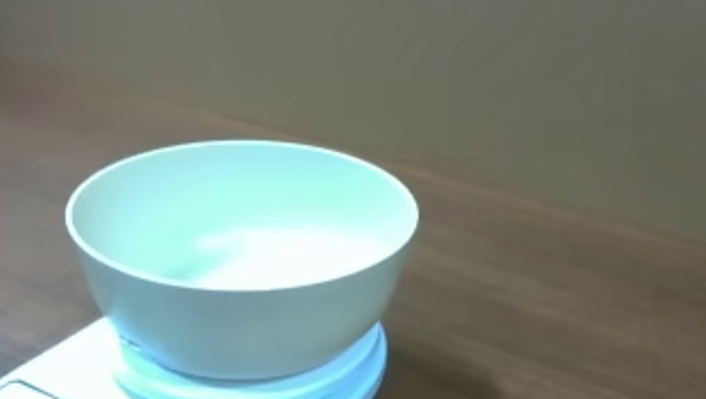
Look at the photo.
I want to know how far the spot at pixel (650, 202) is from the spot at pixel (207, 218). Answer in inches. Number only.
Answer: 14.5
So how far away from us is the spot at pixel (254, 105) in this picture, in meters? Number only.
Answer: 0.775
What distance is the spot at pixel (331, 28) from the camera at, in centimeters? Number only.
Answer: 69.7
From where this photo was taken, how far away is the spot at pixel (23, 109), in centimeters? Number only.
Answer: 77.8
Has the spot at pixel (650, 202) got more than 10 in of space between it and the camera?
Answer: Yes
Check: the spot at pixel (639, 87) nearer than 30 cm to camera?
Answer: No
